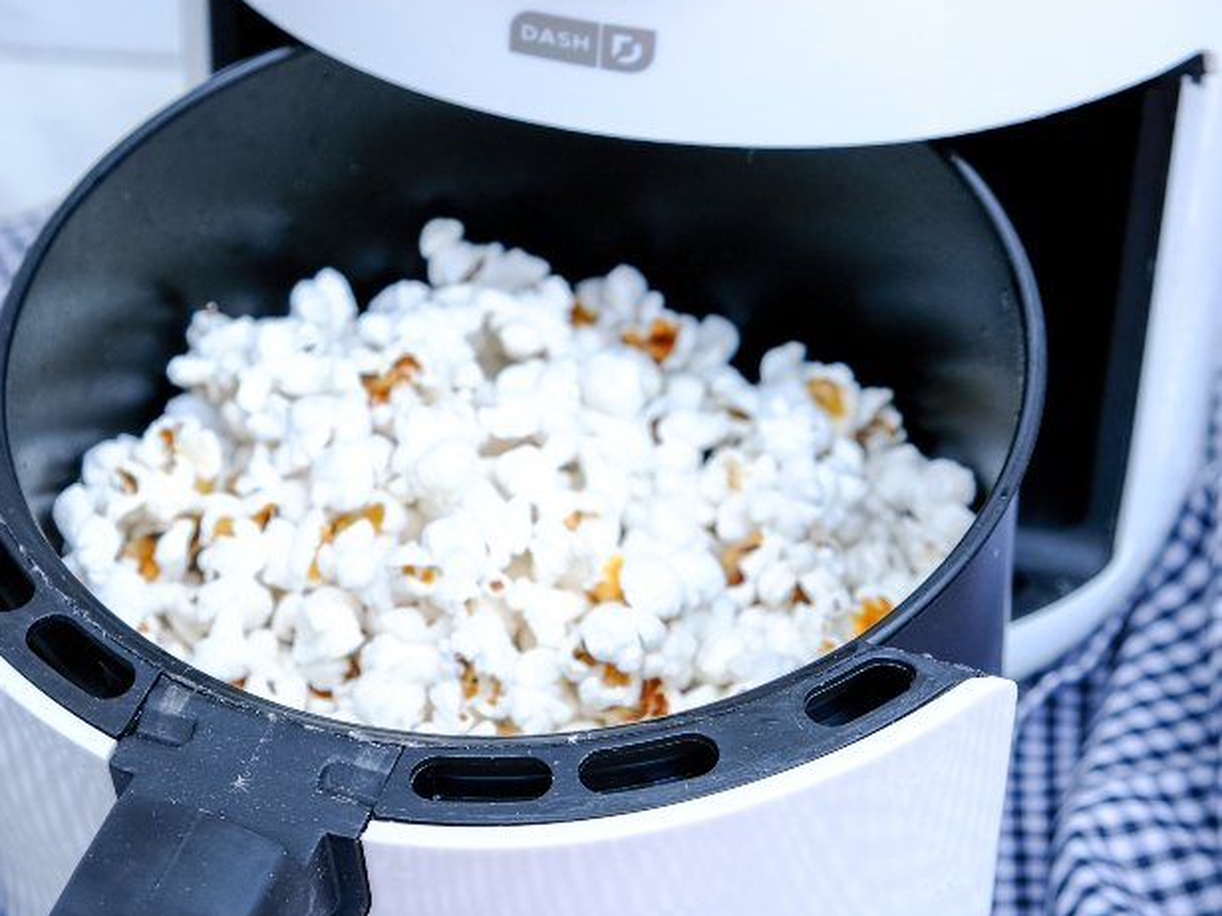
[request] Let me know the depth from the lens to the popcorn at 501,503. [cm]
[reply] Along the camera's viewing axis, the popcorn at 501,503 is 66.0 centimeters out.
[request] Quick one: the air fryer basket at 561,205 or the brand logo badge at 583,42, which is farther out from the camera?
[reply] Looking at the brand logo badge at 583,42 and the air fryer basket at 561,205, the one further back is the air fryer basket.
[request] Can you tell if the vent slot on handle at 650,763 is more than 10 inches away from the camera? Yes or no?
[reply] yes
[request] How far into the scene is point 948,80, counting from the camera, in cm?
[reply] From the lens, point 948,80 is about 61.1 centimeters away.
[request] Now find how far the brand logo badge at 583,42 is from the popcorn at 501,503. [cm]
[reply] Going straight from the popcorn at 501,503 to the brand logo badge at 583,42 covers 9.8 centimeters.
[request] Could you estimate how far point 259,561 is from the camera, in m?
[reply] From the lens, point 259,561 is about 0.662 meters away.
